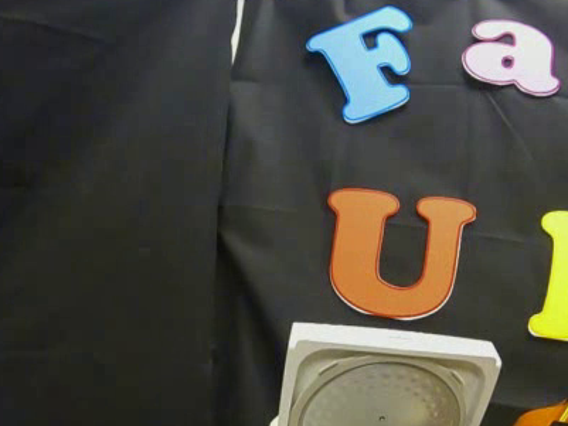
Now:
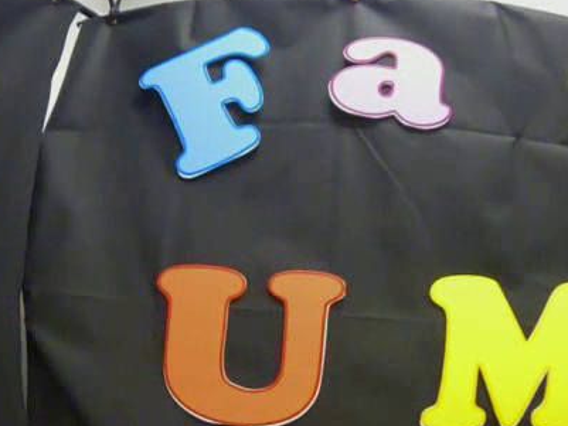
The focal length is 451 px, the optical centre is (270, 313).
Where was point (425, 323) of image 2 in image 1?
[537, 246]
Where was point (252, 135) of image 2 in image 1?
[403, 92]
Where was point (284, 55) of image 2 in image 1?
[423, 30]
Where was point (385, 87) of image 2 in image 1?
[507, 61]
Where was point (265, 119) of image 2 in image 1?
[412, 81]
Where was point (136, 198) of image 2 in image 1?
[310, 136]
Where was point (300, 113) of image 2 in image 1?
[440, 77]
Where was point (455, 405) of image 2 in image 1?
[556, 315]
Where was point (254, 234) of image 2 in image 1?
[405, 167]
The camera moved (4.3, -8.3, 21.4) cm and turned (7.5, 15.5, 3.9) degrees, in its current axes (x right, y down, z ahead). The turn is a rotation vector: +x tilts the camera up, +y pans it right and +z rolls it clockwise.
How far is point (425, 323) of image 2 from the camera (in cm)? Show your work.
Match in image 1: (537, 246)
Lens distortion: too large to triangulate
Depth: about 67.7 cm
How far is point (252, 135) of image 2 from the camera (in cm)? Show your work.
Match in image 1: (403, 92)
Lens distortion: too large to triangulate
Depth: about 72.6 cm
